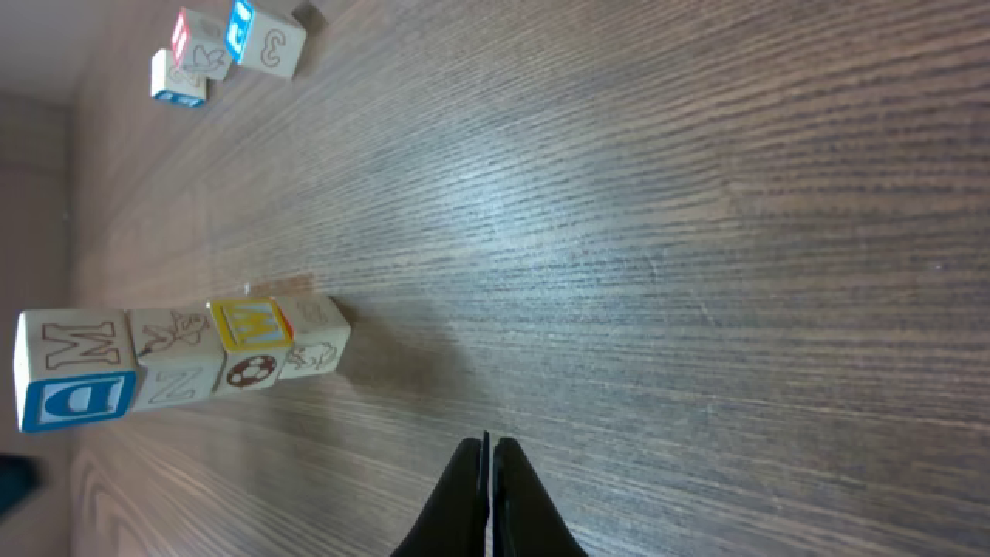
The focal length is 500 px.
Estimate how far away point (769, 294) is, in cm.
12.3
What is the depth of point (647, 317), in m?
0.14
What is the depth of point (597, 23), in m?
0.16
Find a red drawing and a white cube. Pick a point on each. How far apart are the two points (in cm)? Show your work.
Red drawing: at (191, 324), depth ≈ 20.2 cm
White cube: at (266, 37), depth ≈ 26.7 cm
Offset across the image ≈ 14.7 cm
Depth offset = 26.7 - 20.2 = 6.5 cm
Distance = √(offset across the image² + depth offset²) = √(14.7² + 6.5²) = 16.1 cm
